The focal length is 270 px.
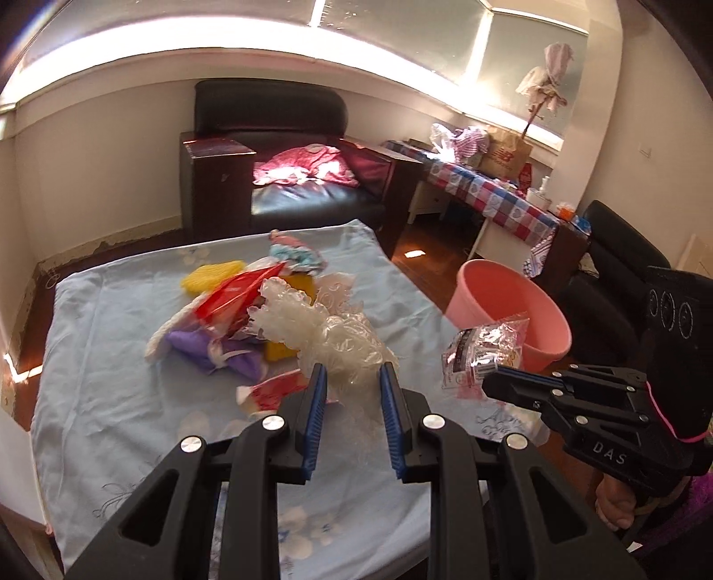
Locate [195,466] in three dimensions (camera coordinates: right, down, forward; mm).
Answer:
(-42, 44, 55)

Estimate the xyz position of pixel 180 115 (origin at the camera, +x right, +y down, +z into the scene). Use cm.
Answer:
(-80.2, -86.7, 85.0)

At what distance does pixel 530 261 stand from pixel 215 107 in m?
1.707

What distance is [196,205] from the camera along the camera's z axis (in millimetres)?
630

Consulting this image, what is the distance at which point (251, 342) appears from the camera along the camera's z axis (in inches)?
9.83

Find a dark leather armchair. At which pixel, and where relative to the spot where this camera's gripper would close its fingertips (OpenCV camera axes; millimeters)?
(285, 147), offset (-317, -758, 965)

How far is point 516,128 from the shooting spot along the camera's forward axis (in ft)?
5.015

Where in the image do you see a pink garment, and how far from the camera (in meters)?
[308, 167], 1.101 meters

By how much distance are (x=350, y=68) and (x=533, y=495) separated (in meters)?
1.751

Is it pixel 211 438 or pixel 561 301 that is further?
pixel 561 301

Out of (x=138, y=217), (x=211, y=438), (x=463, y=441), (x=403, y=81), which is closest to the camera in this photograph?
(x=463, y=441)

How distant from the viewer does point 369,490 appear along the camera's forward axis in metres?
0.182

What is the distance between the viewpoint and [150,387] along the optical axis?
199 mm

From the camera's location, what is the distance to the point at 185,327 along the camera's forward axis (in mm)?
236

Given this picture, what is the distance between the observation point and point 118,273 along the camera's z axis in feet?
0.916

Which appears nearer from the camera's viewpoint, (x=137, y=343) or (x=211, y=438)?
(x=211, y=438)

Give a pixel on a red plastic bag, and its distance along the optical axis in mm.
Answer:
(240, 290), 228 mm

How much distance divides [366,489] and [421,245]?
162.6cm

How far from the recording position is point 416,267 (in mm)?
1435

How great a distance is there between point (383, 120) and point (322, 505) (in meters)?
2.010

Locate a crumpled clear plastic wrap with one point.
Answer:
(342,343)
